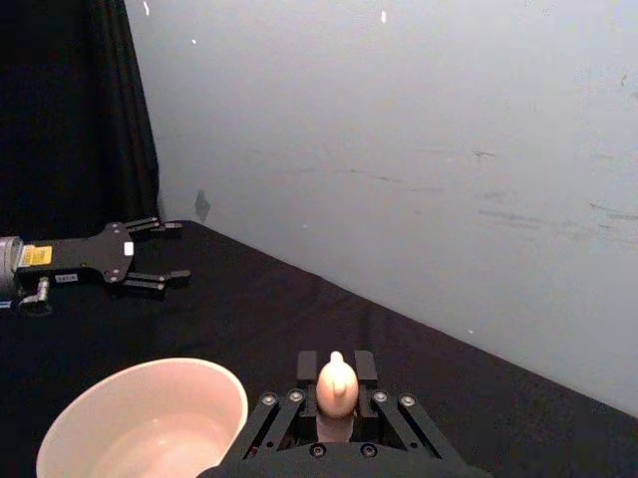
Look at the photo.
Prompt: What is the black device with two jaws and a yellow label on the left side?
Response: It is a robot gripper, seemingly on the end of another robot arm.

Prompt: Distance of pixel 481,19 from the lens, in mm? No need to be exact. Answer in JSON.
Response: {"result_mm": 364}

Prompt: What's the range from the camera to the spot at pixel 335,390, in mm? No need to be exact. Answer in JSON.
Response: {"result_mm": 139}

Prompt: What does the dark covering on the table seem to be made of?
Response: It seems to be made of black fabric.

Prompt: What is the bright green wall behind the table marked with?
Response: The wall is actually grey rather than green, and it has dark scuffs and a few small white spots.

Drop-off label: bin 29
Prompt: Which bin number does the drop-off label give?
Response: Bin 29

